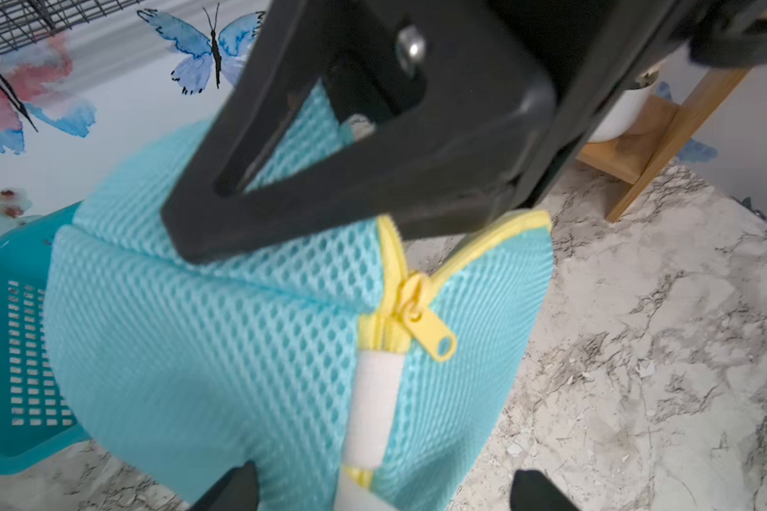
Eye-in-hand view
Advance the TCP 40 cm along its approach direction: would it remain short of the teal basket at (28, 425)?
No
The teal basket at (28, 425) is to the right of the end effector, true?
No
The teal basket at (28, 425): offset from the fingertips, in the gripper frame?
Left 33.7 cm; down 15.6 cm; forward 16.7 cm
